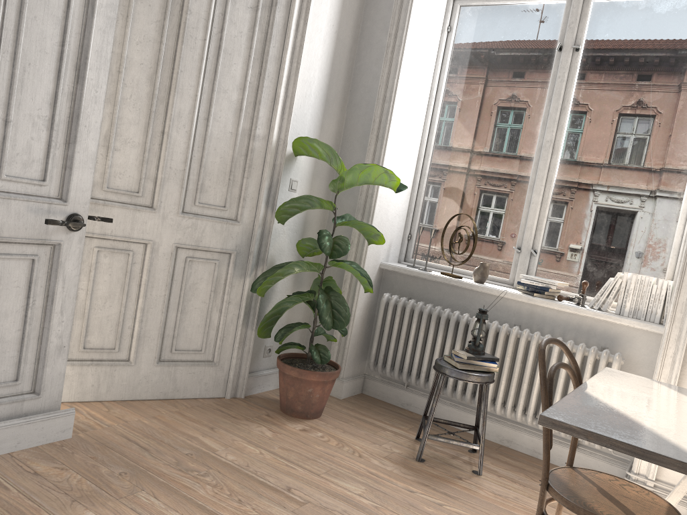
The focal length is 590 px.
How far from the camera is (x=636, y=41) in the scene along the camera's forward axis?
355cm

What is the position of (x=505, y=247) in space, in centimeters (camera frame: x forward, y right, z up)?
(395, 108, 10)

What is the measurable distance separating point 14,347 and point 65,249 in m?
0.45

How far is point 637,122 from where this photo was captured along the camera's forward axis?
3.54m

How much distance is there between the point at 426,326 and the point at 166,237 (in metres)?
1.71

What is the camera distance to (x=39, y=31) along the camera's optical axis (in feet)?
7.63

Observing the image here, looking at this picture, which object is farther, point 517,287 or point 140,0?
point 517,287

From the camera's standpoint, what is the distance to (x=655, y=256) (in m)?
3.47

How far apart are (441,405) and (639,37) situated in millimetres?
2560

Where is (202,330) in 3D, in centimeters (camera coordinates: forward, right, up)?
(348, -83, -40)

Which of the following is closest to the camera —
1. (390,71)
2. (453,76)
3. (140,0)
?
(140,0)

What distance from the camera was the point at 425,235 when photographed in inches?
168

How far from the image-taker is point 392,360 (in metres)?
3.97

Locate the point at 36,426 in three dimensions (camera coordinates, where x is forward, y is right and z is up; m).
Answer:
(2.57, -1.33, -0.71)

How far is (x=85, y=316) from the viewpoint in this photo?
310 cm

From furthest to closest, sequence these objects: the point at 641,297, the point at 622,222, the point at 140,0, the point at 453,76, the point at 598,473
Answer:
the point at 453,76
the point at 622,222
the point at 641,297
the point at 140,0
the point at 598,473

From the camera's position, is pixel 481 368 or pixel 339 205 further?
pixel 339 205

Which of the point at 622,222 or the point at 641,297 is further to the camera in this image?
the point at 622,222

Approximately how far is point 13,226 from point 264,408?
1.77 metres

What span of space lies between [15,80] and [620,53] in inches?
129

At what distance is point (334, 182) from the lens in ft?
11.4

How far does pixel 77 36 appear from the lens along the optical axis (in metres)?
2.45

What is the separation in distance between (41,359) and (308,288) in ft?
6.13
